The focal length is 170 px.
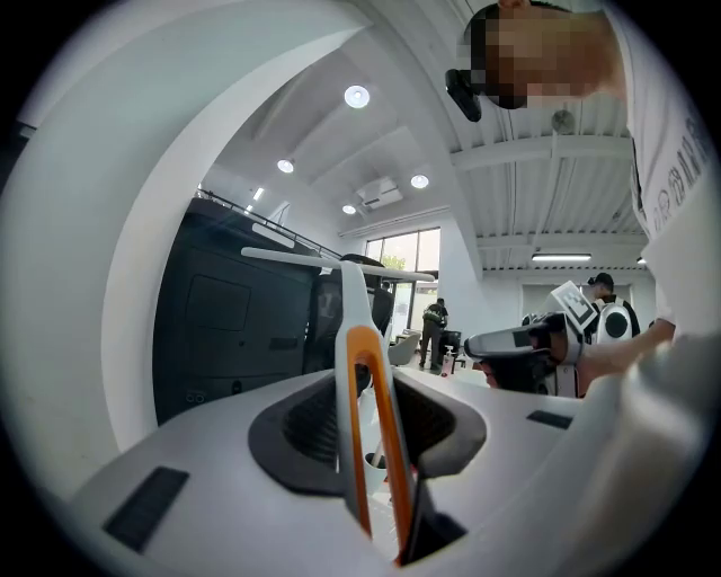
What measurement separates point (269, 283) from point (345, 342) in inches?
17.44

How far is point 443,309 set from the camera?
3.244 meters

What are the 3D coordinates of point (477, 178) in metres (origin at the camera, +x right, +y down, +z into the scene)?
(1.366, -1.279, 1.575)

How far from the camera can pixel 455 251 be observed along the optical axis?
4.477 metres

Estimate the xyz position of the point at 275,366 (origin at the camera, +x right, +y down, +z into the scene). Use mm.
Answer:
(-268, 251, 473)

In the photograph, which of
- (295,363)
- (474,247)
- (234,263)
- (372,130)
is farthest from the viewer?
(372,130)

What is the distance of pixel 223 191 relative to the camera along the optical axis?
382.3cm

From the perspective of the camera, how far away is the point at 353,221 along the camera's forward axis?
6504 millimetres

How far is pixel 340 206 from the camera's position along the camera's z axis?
20.029 ft

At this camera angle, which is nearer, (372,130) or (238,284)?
(238,284)

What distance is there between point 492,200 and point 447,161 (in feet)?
3.622

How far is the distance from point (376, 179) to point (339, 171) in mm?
1122

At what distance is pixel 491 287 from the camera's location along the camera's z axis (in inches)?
149.75

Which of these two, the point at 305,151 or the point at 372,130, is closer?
the point at 372,130

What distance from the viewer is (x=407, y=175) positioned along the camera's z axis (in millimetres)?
4174

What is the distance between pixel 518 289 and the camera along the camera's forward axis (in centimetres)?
340.5

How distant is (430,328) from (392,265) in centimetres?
323.5
